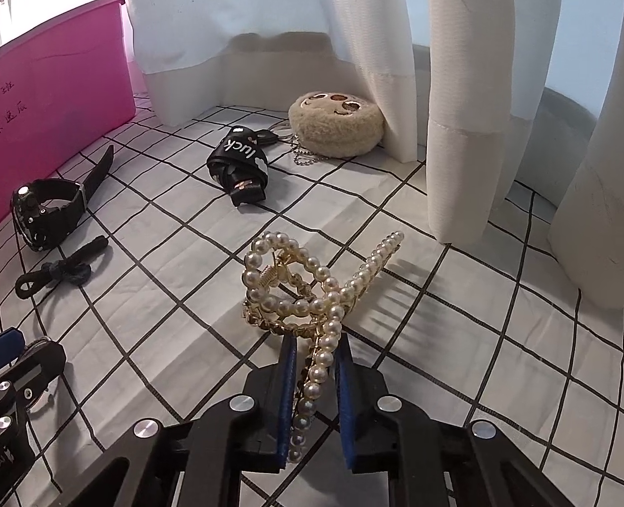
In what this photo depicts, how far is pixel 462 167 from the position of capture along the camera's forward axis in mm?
129

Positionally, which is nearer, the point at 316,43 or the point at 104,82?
the point at 316,43

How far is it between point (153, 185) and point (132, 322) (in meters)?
0.126

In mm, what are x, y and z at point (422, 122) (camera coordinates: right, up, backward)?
(83, 101, -208)

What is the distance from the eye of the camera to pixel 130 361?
0.120m

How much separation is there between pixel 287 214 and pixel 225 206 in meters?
0.042

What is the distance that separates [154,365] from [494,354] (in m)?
0.156

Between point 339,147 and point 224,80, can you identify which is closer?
point 339,147

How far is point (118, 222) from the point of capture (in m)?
0.190

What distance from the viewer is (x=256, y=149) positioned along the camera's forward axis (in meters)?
0.194

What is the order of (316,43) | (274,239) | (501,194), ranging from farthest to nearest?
(316,43) → (501,194) → (274,239)

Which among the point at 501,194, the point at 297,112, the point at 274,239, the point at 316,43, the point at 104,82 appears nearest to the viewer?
the point at 274,239

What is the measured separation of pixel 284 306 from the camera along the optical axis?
0.105 meters

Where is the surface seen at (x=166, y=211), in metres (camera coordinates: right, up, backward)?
(-0.099, 0.030, -0.193)

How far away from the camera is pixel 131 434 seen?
0.185 ft

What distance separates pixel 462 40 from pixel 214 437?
15.7 cm

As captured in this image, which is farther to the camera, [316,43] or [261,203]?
[316,43]

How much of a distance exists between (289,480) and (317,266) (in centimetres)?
8.2

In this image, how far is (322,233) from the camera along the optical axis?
0.170 metres

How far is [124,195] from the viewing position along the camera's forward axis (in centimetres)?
21.3

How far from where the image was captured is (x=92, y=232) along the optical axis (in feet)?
0.611

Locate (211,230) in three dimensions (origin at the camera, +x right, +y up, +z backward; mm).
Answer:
(-60, 14, -177)

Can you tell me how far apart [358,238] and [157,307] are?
11.3 centimetres
